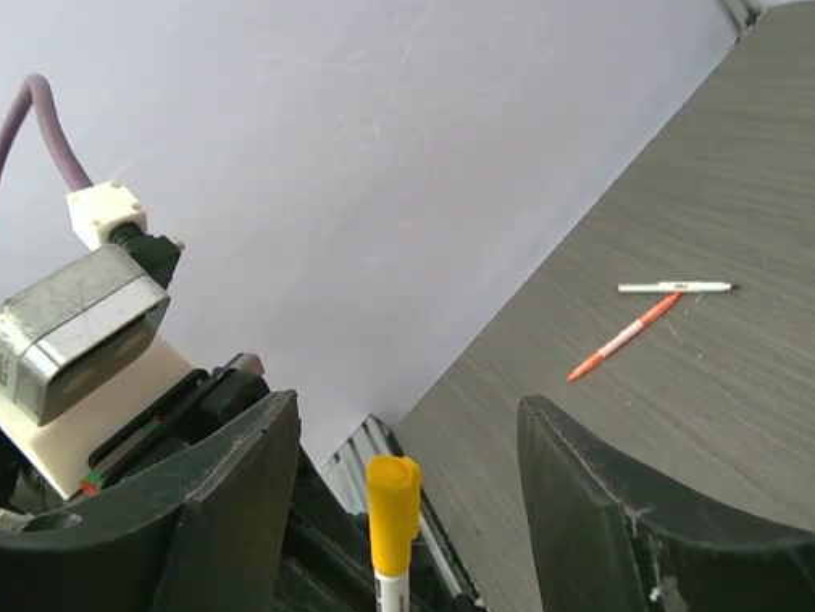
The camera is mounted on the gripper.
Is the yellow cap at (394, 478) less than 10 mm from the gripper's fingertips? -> no
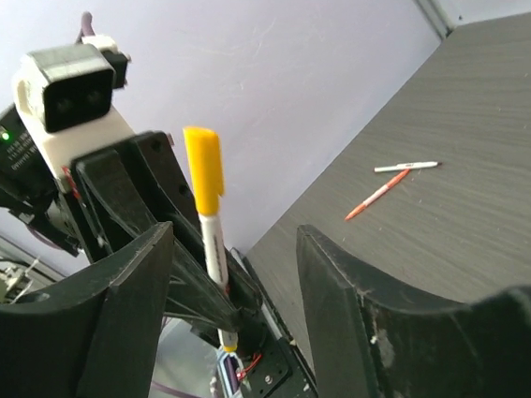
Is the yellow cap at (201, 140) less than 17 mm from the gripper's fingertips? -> no
